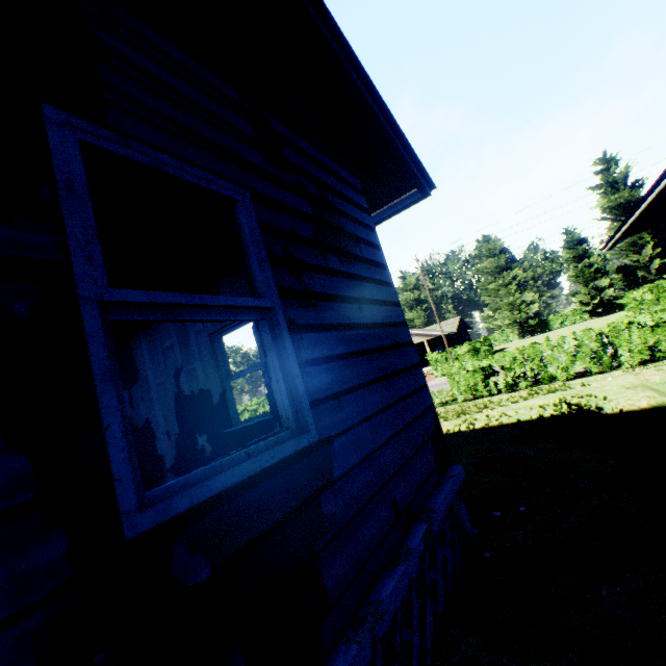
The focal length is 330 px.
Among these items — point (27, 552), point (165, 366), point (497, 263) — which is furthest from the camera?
point (497, 263)

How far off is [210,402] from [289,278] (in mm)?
3861

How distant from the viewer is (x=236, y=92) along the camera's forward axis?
241 cm

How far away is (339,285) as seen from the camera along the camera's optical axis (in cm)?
273

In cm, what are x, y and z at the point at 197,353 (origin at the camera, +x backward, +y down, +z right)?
(-549, 33, -224)

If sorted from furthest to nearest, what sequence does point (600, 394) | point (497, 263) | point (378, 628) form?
point (497, 263) → point (600, 394) → point (378, 628)

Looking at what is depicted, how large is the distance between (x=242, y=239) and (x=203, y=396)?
13.3ft

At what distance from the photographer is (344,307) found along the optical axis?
2686mm

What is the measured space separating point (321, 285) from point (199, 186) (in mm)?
1032

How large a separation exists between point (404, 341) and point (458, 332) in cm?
4876

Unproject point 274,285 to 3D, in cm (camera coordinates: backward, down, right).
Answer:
(-202, -29, -36)

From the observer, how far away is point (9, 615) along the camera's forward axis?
806 millimetres

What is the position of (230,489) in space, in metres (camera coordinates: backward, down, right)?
(-1.38, 0.65, -0.42)

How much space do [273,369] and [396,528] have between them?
4.54ft

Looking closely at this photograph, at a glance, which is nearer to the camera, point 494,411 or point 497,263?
point 494,411

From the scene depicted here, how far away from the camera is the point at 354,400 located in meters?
2.36

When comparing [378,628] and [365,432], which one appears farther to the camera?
[365,432]

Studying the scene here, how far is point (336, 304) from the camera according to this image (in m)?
2.59

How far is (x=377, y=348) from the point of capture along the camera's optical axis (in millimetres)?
2926

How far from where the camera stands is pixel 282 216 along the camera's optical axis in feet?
7.76

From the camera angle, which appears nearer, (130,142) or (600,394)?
(130,142)

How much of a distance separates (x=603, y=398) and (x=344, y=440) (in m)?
7.29

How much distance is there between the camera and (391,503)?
2.32 metres
